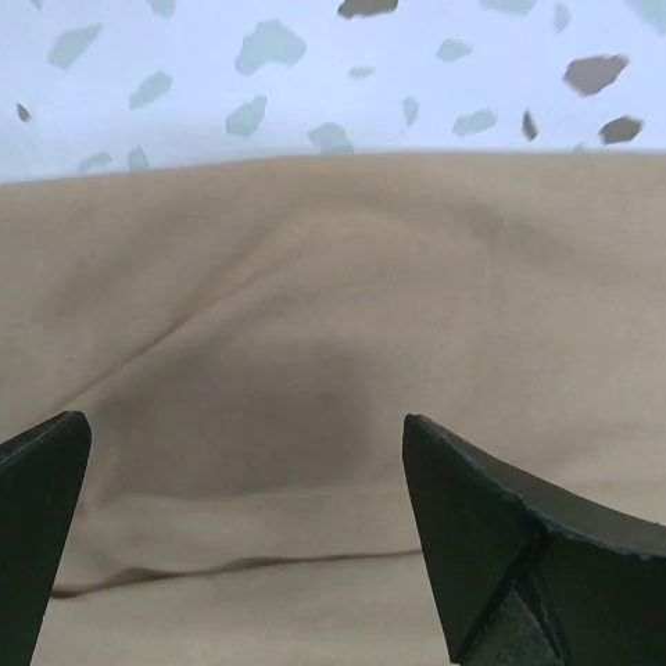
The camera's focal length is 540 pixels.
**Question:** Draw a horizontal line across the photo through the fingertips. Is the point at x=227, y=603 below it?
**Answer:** Yes.

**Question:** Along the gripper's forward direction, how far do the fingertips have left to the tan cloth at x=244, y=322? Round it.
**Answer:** About 4 centimeters.

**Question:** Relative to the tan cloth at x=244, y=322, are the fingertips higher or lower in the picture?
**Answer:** Lower.

